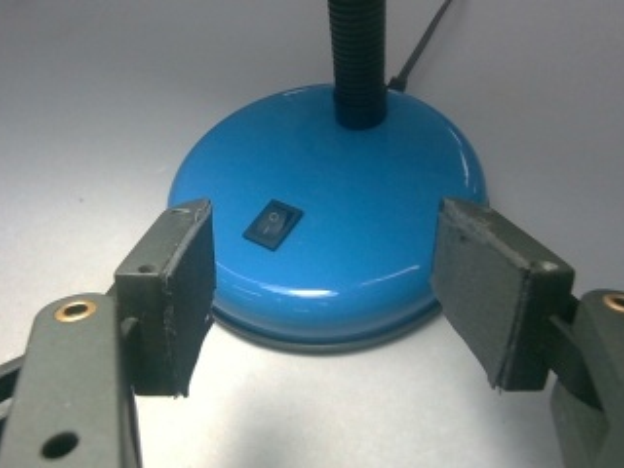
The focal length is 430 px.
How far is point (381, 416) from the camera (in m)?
0.139
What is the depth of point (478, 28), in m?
0.272
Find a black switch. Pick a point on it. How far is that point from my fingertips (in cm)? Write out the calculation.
Where the fingertips would meet: at (327, 258), depth ≈ 11.2 cm
Black switch: at (272, 225), depth ≈ 16.2 cm
Forward = object depth − fingertip depth = 16.2 − 11.2 = 5.0 cm
Right of the fingertips ≈ -1.7 cm
Down from the fingertips ≈ -1.0 cm
Distance = √(forward² + right² + down²) = √(5.0² + (-1.7)² + (-1.0)²) = 5.4 cm
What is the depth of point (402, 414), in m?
0.138
